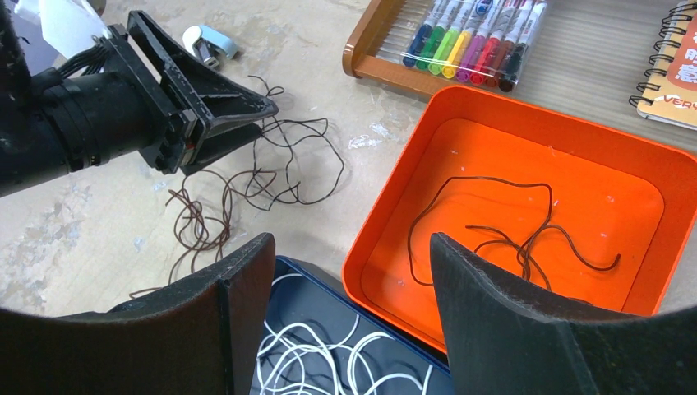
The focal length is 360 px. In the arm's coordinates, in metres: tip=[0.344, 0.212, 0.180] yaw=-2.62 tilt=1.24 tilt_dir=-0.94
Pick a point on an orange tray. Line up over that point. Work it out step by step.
Orange tray: pixel (620, 178)
Spot straight below the gripper: (413, 282)
Offset right in the picture ≈ 0.166 m
Offset up in the picture ≈ 0.073 m
Picture right, in the arm's axes = (cos(yaw), sin(yaw)) = (cos(-2.62), sin(-2.62)) = (-0.867, -0.498)
Picture up, in the arm's axes = (-sin(yaw), cos(yaw)) = (0.498, -0.867)
Move = offset right × picture right + offset up × picture up = 0.166 × (-0.867, -0.498) + 0.073 × (0.498, -0.867) = (-0.108, -0.146) m
Goal = tip + move = (0.344, 0.212) + (-0.108, -0.146) = (0.236, 0.066) m
Length of the move = √((-0.108)² + (-0.146)²) = 0.182 m
Lined up before moving (within 0.02 m)? 0.182 ≥ 0.02, so no
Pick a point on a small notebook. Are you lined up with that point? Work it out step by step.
Small notebook: pixel (666, 102)
Spot straight below the gripper: (413, 282)
Offset right in the picture ≈ 0.194 m
Offset up in the picture ≈ 0.117 m
Picture right, in the arm's axes = (cos(yaw), sin(yaw)) = (cos(-2.62), sin(-2.62)) = (-0.867, -0.498)
Picture up, in the arm's axes = (-sin(yaw), cos(yaw)) = (0.498, -0.867)
Move = offset right × picture right + offset up × picture up = 0.194 × (-0.867, -0.498) + 0.117 × (0.498, -0.867) = (-0.110, -0.198) m
Goal = tip + move = (0.344, 0.212) + (-0.110, -0.198) = (0.234, 0.014) m
Length of the move = √((-0.110)² + (-0.198)²) = 0.227 m
Lined up (within 0.02 m)? 0.227 ≥ 0.02, so no
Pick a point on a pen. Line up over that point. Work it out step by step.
Pen: pixel (509, 78)
Spot straight below the gripper: (413, 282)
Offset right in the picture ≈ 0.092 m
Offset up in the picture ≈ 0.154 m
Picture right, in the arm's axes = (cos(yaw), sin(yaw)) = (cos(-2.62), sin(-2.62)) = (-0.867, -0.498)
Picture up, in the arm's axes = (-sin(yaw), cos(yaw)) = (0.498, -0.867)
Move = offset right × picture right + offset up × picture up = 0.092 × (-0.867, -0.498) + 0.154 × (0.498, -0.867) = (-0.003, -0.179) m
Goal = tip + move = (0.344, 0.212) + (-0.003, -0.179) = (0.341, 0.033) m
Length of the move = √((-0.003)² + (-0.179)²) = 0.179 m
Lined up before moving (within 0.02 m)? 0.179 ≥ 0.02, so no
